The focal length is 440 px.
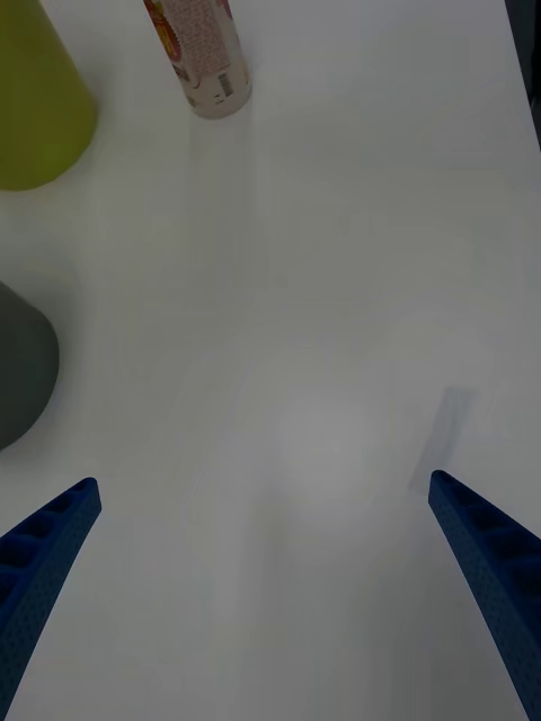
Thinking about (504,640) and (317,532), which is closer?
(504,640)

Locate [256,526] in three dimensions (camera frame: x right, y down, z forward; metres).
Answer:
(-0.009, 0.120, 0.325)

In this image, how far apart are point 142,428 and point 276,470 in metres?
0.120

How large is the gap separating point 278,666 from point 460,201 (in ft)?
1.241

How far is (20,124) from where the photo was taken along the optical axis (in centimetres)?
41.0

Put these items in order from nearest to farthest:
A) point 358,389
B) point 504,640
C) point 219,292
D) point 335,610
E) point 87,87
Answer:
point 504,640, point 335,610, point 358,389, point 219,292, point 87,87

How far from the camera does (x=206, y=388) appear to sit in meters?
0.368

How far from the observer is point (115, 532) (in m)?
0.346

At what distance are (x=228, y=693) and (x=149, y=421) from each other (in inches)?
7.91

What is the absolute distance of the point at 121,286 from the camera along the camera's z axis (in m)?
0.416

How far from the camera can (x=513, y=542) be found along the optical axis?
11.9cm

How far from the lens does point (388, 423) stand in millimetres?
328

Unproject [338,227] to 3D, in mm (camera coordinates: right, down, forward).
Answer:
(61, -119, 387)

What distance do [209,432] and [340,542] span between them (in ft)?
0.427

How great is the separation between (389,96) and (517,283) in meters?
0.219

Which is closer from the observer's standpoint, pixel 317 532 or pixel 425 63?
pixel 317 532

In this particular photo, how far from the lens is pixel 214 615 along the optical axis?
31.0cm

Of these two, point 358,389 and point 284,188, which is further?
point 284,188

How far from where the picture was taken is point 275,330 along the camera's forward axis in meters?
0.371

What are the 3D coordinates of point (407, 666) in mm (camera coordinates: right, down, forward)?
(86, 189, 272)

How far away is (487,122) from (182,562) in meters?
0.448

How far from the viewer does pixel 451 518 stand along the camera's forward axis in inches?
5.47

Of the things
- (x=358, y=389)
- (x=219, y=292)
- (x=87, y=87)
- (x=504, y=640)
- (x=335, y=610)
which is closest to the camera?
(x=504, y=640)
